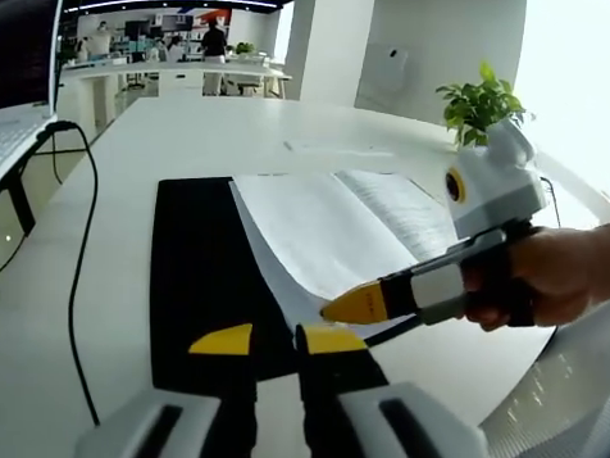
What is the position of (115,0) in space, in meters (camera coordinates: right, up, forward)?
(-3.856, 4.721, 3.017)

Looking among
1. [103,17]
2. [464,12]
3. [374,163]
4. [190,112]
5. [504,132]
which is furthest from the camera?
[103,17]

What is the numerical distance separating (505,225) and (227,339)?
16.7 cm

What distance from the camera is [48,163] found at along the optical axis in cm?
156.8

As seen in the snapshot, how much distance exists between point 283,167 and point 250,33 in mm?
6760

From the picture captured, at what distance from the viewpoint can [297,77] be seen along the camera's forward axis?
8.733 ft

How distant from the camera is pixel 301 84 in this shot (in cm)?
263.6

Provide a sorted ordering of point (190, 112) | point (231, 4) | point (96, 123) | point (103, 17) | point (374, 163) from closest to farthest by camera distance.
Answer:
point (374, 163) < point (190, 112) < point (96, 123) < point (103, 17) < point (231, 4)

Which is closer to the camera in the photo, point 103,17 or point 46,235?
point 46,235

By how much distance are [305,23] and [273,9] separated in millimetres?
4245

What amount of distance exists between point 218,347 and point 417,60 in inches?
136.79

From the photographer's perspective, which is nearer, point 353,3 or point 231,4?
point 353,3

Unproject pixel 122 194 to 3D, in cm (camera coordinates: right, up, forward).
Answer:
(-26.4, 4.5, 32.6)

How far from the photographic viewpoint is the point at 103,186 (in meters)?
0.329

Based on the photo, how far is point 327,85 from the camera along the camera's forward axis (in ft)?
9.061

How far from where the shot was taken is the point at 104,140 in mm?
463

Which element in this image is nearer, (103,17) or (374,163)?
(374,163)

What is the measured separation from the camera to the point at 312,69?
2.567 meters

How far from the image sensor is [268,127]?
0.676 m

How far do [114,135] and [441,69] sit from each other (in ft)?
10.175

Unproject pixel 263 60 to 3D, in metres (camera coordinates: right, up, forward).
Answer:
(-0.663, 2.874, 3.962)

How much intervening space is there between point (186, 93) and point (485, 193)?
2.406m

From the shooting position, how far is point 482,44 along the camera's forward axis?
5.948ft
